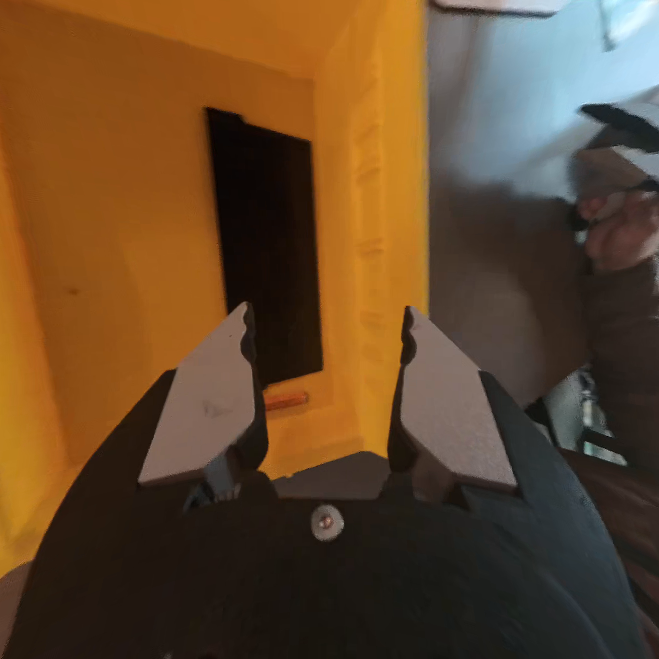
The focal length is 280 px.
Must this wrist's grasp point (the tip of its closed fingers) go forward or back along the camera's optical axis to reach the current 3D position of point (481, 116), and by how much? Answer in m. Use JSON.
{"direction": "forward", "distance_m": 0.137}

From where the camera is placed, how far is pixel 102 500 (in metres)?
0.06

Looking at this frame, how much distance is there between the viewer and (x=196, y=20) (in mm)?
159

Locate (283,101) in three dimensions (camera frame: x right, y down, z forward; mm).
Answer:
(-34, -166, 201)

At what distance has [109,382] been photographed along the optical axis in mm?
176

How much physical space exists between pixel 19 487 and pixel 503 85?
0.50 m

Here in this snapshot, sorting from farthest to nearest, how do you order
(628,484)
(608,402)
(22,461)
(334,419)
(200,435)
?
(608,402) > (628,484) > (334,419) > (22,461) > (200,435)

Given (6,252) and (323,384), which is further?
(323,384)

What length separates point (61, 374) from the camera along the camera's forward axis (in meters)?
0.17

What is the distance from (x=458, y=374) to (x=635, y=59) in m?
0.65

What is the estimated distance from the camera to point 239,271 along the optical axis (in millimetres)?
202

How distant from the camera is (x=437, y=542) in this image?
0.156 feet

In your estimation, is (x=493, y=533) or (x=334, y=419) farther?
(x=334, y=419)

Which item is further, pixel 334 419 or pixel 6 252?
pixel 334 419

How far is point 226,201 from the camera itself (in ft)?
0.64

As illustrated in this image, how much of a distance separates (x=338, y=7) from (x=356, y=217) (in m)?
0.11

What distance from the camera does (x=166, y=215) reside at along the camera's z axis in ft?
0.59

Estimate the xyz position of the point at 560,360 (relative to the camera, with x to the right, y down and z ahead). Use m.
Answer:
(0.338, 0.046, 0.405)

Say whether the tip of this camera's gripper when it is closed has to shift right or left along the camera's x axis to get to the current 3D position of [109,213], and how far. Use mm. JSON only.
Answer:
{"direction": "left", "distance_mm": 133}

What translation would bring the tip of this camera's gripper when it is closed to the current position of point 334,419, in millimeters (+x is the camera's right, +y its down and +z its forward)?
(5, 89, 75)

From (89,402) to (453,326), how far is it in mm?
321

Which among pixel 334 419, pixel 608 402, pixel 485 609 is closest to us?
pixel 485 609

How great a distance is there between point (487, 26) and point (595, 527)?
1.399ft

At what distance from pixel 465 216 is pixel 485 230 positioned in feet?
0.11

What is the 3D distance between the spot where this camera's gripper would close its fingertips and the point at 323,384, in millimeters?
106

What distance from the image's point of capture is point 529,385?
0.38 m

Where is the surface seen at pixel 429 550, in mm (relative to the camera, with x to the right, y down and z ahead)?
(17, 37, 47)
